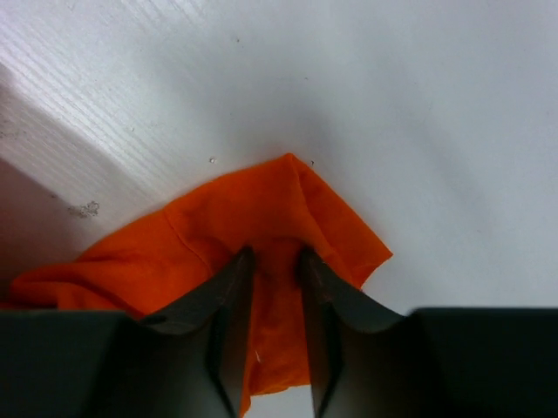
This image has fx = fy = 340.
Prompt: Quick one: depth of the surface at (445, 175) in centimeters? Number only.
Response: 15.2

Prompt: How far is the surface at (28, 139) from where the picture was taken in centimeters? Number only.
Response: 12.0

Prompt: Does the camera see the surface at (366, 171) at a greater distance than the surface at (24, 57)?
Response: yep

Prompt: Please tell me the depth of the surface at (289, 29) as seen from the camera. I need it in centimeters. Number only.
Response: 11.8

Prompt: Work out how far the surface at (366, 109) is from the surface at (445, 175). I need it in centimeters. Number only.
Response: 5.0

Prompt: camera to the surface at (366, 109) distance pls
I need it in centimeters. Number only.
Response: 13.4

